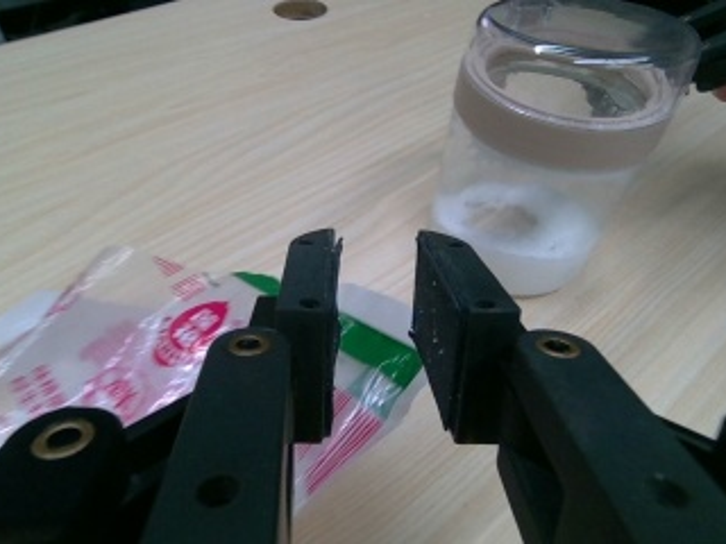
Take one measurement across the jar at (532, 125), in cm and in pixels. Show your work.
Actual span ≈ 7.6 cm
Edge pixels: (454, 86), (634, 176)
Span in pixels = √((634 − 454)² + (176 − 86)²) = 201 px
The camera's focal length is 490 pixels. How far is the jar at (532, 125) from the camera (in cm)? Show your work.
Depth = focal length × actual span ÷ span in pixels = 490 × 7.6 ÷ 201 = 18.5 cm
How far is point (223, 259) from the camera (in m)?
0.24
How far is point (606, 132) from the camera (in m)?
0.17
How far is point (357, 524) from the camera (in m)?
0.17
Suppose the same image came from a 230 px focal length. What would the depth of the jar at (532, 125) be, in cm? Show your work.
Depth = focal length × actual span ÷ span in pixels = 230 × 7.6 ÷ 201 = 8.7 cm
